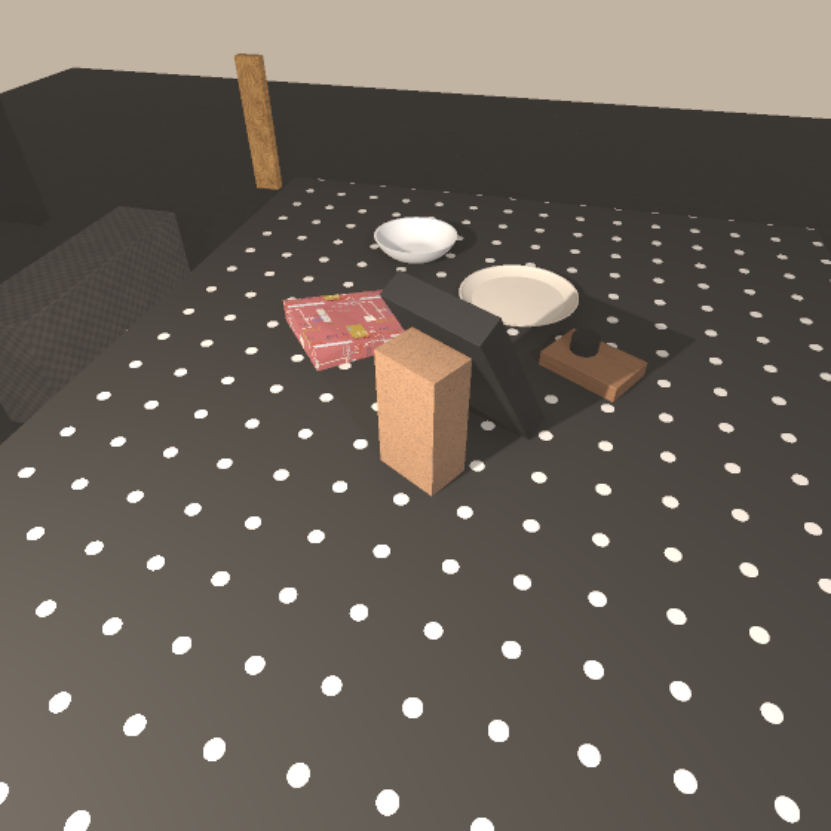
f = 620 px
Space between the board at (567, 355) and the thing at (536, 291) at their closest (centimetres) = 2.7 cm
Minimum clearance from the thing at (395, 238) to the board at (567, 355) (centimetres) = 22.4 cm
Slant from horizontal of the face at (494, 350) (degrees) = 90 deg
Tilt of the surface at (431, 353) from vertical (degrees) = 90 deg
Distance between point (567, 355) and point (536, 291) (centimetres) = 16.1 cm
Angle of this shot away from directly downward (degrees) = 48 deg
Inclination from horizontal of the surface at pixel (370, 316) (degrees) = 9 deg
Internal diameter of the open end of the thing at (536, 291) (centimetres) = 14.5 cm
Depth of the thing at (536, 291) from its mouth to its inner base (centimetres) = 0.9 cm
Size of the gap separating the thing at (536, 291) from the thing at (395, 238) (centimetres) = 5.3 cm
